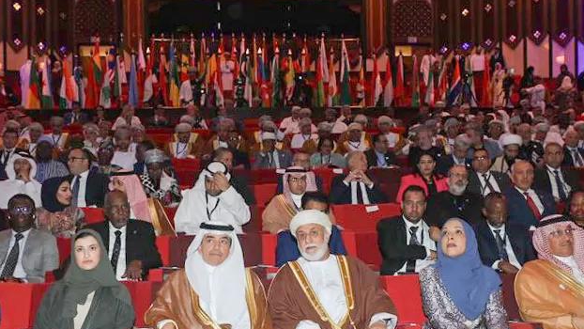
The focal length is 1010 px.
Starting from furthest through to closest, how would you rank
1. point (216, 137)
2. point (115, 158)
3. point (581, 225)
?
point (216, 137), point (115, 158), point (581, 225)

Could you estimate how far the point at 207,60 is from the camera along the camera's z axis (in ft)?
60.4

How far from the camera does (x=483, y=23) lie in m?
24.2

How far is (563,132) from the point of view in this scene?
1264 cm

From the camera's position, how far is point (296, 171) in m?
8.03

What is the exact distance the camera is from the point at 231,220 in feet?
25.2

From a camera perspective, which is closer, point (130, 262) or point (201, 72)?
point (130, 262)

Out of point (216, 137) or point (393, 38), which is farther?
point (393, 38)

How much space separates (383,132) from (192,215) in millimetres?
5812

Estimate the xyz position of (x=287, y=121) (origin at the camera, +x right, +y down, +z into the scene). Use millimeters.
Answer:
(-58, -578, 13803)

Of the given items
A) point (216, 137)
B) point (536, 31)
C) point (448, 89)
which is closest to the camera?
point (216, 137)

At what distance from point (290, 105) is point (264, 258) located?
1082cm

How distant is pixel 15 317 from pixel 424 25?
20.7 m

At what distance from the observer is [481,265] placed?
5.04 m

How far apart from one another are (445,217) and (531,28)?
16493 millimetres

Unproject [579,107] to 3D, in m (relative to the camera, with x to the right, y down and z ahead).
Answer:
(5.05, -0.99, 17.83)

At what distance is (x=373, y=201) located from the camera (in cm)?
867

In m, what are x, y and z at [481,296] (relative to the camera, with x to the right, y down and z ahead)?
(0.93, 0.65, 4.95)

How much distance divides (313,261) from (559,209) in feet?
12.4

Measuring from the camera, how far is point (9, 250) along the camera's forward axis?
6416 millimetres

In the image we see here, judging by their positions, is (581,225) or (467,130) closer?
(581,225)

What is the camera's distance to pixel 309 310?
4.93m

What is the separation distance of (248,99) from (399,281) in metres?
12.9
